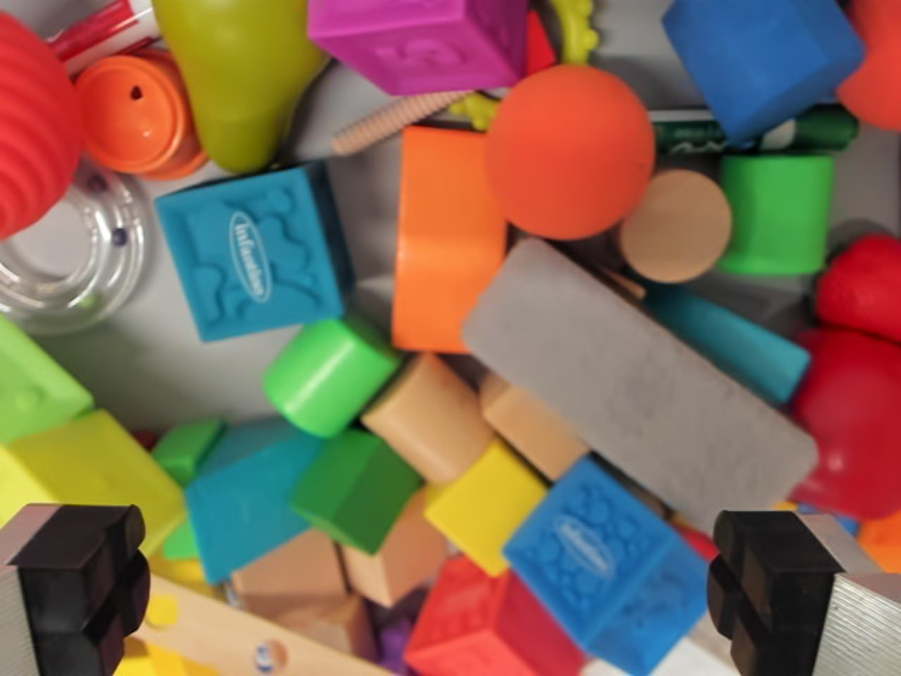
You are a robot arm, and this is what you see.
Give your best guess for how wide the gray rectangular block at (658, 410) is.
5.2 cm.

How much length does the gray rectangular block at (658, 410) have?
12.6 cm.

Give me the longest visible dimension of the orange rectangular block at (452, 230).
8.9 cm.

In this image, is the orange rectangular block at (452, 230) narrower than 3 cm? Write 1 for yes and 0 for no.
0

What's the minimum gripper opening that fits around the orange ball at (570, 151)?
5.7 cm.

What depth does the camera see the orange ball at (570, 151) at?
23.3 cm.

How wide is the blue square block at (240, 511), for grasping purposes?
6.3 cm.

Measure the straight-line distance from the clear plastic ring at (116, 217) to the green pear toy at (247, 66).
9.9 cm.

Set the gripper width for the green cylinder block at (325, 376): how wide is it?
5.0 cm.

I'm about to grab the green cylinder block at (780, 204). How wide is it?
3.5 cm.

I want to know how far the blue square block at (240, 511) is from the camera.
29.1 cm.

